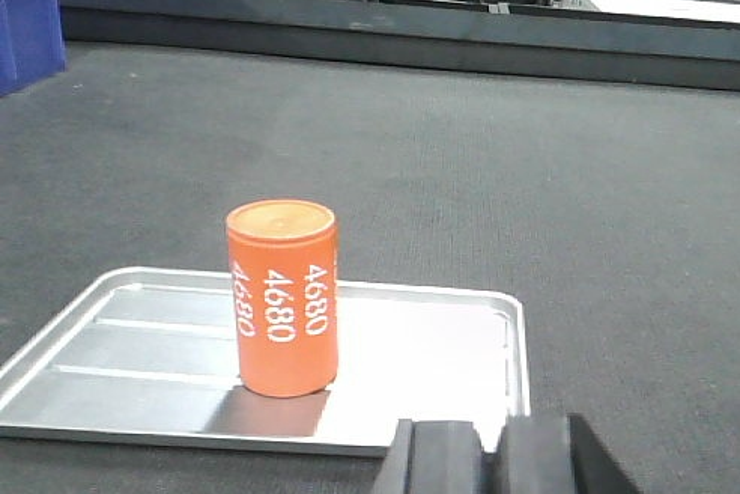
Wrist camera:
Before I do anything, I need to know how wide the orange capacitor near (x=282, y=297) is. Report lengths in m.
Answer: 0.044 m wide.
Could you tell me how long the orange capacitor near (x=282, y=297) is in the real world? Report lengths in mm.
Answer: I'd put the orange capacitor near (x=282, y=297) at 90 mm.
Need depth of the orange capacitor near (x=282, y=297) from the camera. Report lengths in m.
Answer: Somewhere near 0.322 m.
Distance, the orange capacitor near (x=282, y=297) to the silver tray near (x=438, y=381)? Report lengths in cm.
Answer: Estimated: 8.7 cm.
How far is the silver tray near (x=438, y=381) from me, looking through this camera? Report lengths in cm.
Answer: 36.1 cm, roughly.
